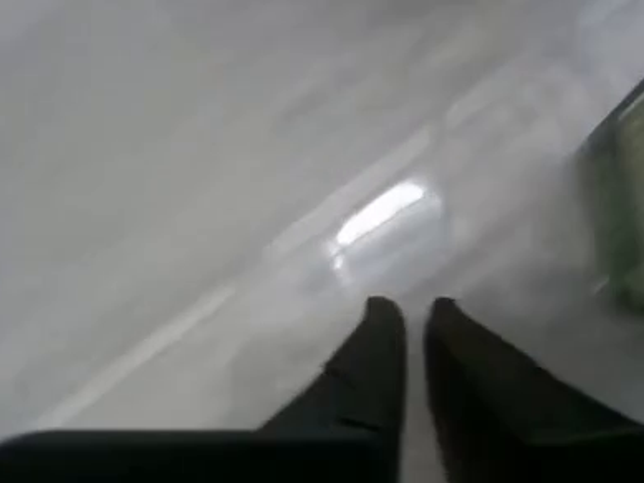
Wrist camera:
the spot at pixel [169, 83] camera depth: 15.0 cm
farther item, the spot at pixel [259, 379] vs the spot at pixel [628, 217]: The spot at pixel [259, 379]
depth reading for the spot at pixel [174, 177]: 14.7 cm
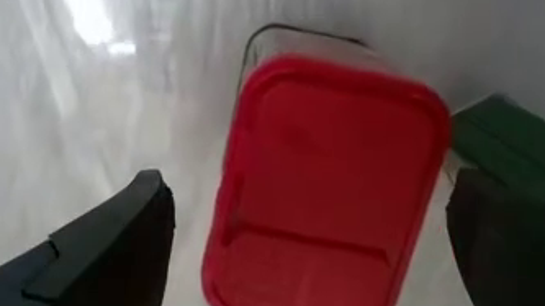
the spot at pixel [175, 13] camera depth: 19.4 cm
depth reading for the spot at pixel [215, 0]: 19.4 cm
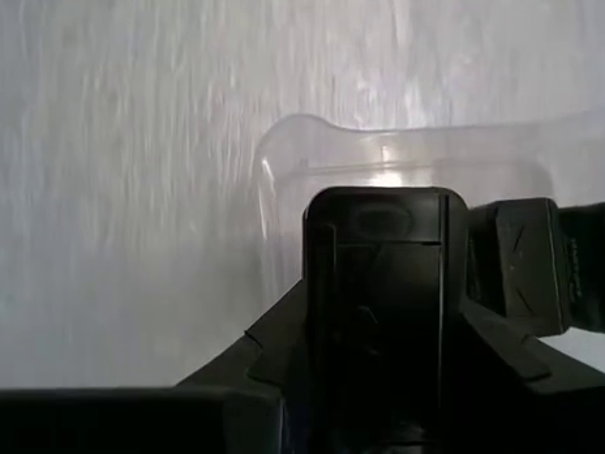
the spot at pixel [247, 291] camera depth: 24.0 cm
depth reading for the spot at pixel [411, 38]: 25.6 cm
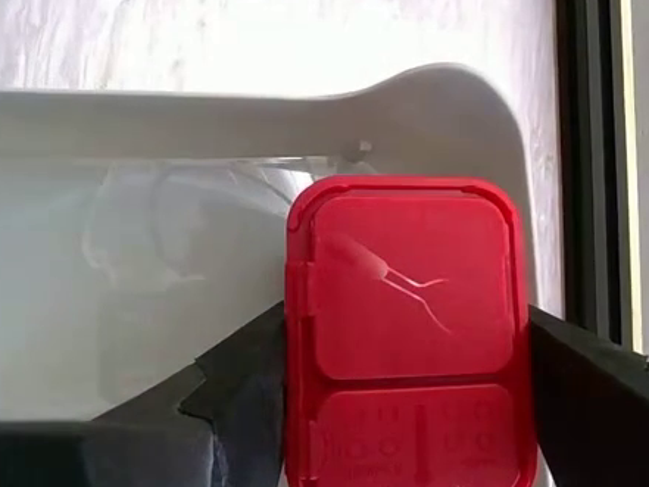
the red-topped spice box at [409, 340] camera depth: 8.7 cm
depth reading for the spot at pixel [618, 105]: 21.2 cm
